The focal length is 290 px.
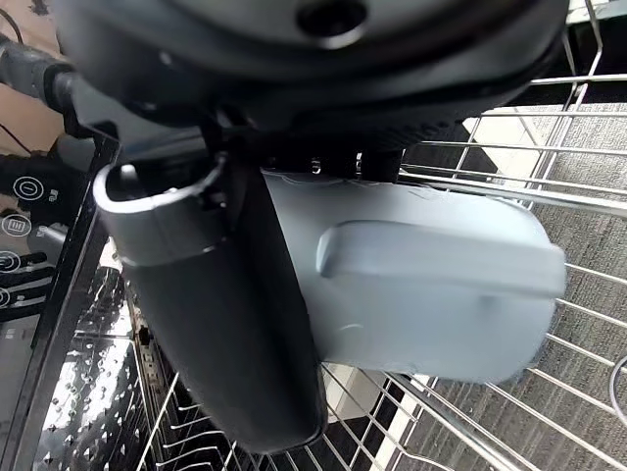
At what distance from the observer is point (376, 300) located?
9.7 centimetres

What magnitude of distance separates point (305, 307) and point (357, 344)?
0.025 metres

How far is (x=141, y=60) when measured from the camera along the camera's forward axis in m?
0.044

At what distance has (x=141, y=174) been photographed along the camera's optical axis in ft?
0.202

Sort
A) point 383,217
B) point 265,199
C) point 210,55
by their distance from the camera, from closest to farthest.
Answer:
point 210,55 → point 265,199 → point 383,217

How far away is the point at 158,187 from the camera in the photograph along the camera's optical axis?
6.2 cm

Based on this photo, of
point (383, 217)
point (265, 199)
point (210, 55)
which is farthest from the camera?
point (383, 217)

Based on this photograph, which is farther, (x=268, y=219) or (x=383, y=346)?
(x=383, y=346)

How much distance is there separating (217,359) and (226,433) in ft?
0.107

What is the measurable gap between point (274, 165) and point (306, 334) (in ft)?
0.184

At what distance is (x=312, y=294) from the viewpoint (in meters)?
0.093

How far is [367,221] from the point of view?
0.317 feet

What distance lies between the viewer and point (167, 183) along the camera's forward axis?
0.062m

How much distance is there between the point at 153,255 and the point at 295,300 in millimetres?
39

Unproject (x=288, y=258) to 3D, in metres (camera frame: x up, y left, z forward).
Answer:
(-0.004, 0.007, 0.082)

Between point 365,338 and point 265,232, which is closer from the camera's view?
point 265,232

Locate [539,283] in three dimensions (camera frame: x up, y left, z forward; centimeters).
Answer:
(-1.3, -7.6, 9.9)

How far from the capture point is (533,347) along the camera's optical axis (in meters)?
0.105

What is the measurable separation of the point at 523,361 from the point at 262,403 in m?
0.094

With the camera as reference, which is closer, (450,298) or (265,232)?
(265,232)

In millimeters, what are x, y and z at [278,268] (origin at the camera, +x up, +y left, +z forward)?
(-6, 9, 77)

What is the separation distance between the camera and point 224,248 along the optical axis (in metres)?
0.064
